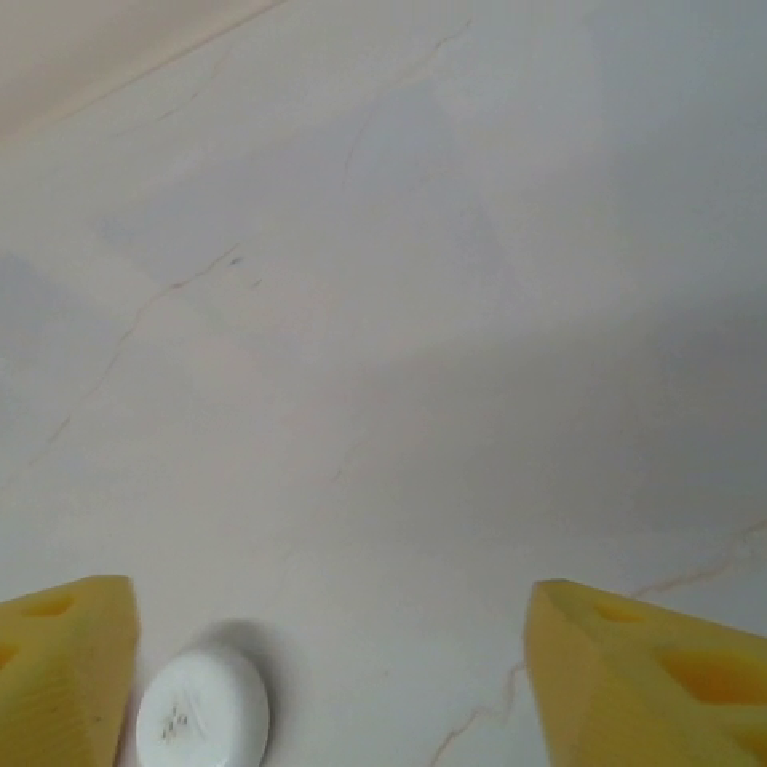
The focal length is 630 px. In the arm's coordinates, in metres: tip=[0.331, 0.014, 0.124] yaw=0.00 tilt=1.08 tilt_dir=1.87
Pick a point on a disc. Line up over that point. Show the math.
Disc: pixel (203, 711)
Spot straight below the gripper: (520, 677)
Error right in the image ≈ -0.098 m
Error up in the image ≈ -0.008 m
Image right, in the arm's axes = (cos(yaw), sin(yaw)) = (cos(0.00), sin(0.00)) = (1.000, 0.000)
Image up, in the arm's axes = (-sin(yaw), cos(yaw)) = (0.000, 1.000)
Move = error right × image right + error up × image up = -0.098 × (1.000, 0.000) + (-0.008) × (0.000, 1.000) = (-0.098, -0.008) m
Goal = tip + move = (0.331, 0.014) + (-0.098, -0.008) = (0.233, 0.006) m
Length of the move = √((-0.098)² + (-0.008)²) = 0.098 m
Already lined up (within 0.02 m)? 0.098 ≥ 0.02, so no
